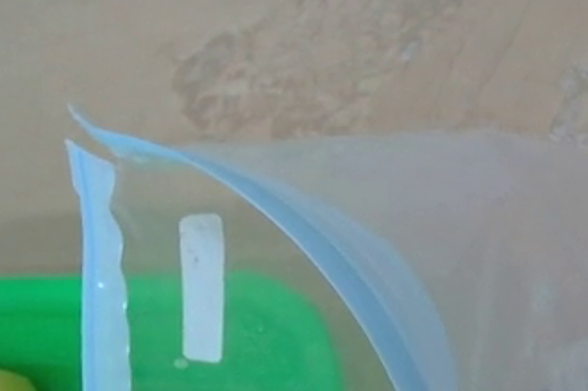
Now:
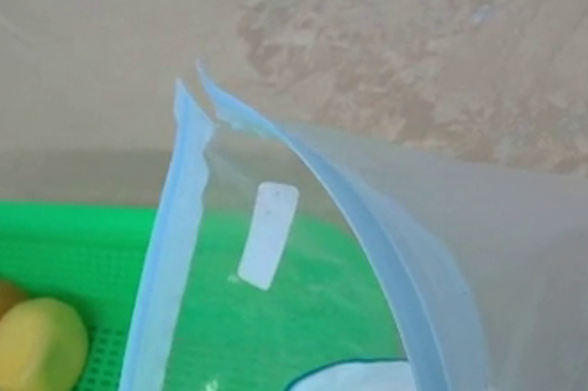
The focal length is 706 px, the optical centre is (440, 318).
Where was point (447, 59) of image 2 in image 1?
[380, 98]
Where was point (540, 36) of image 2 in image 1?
[468, 69]
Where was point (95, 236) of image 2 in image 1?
[38, 307]
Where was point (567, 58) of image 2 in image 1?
[496, 88]
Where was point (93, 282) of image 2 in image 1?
[43, 351]
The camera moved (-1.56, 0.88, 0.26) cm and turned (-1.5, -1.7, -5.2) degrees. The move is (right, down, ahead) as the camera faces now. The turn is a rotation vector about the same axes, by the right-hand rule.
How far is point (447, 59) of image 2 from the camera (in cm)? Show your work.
Match in image 1: (380, 98)
Lens distortion: small
With the camera's turn undone = (380, 98) rotated by (1.5, 1.7, 5.2) degrees = (422, 74)
Parallax in x = 422 - 447 = -25 px
Pixels from centre = 422 - 440 = -18 px
Depth = (focal length * move right - pixels from centre * move ahead) / parallax = (706 * (-1.56) - (-18) * 0.26) / (-25) = (-1101.36 - (-4.68)) / (-25) = -1096.68 / (-25) = 43.9 cm
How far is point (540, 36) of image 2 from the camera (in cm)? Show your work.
Match in image 1: (468, 69)
Lens distortion: small
With the camera's turn undone = (468, 69) rotated by (1.5, 1.7, 5.2) degrees = (513, 52)
Parallax in x = 513 - 540 = -27 px
Pixels from centre = 513 - 440 = 73 px
Depth = (focal length * move right - pixels from centre * move ahead) / parallax = (706 * (-1.56) - 73 * 0.26) / (-27) = (-1101.36 - 18.98) / (-27) = -1120.34 / (-27) = 41.5 cm
